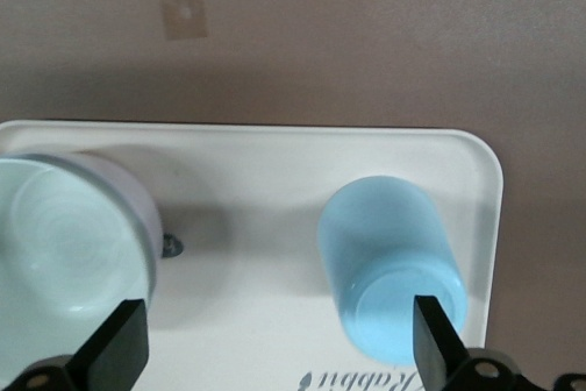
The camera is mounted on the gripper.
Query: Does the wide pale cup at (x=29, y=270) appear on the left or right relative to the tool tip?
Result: Going by the photo, left.
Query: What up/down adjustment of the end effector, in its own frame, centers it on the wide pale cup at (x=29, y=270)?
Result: It's 2.3 centimetres down.
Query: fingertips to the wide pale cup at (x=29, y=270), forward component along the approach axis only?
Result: Approximately 9.0 centimetres.
